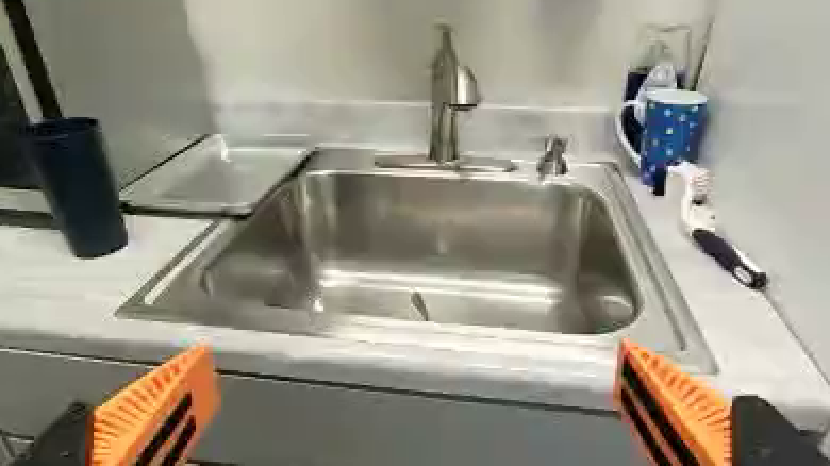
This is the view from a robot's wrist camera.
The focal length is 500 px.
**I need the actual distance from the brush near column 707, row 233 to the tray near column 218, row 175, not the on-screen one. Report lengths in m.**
0.78

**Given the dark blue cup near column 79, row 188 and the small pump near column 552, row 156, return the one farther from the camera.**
small pump

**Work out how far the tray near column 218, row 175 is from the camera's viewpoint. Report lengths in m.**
0.90

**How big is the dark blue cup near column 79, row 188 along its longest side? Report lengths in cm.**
18

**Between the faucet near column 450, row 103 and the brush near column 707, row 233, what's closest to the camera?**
brush

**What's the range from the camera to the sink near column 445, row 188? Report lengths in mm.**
891

